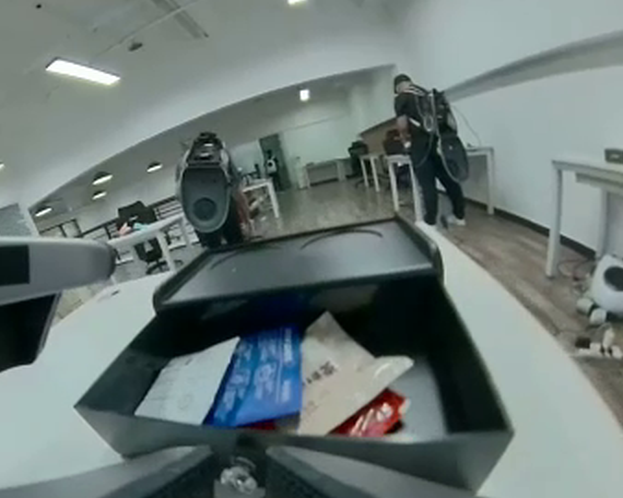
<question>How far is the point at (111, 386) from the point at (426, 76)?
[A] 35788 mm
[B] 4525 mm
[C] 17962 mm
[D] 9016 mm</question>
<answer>B</answer>
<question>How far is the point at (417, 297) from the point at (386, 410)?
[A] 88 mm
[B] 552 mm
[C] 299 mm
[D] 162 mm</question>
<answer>A</answer>
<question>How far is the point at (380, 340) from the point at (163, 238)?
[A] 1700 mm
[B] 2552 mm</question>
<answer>B</answer>
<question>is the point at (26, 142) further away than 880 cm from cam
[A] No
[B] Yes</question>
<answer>A</answer>
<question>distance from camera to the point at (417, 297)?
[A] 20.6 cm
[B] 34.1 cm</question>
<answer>A</answer>
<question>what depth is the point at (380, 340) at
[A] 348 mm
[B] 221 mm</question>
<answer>B</answer>
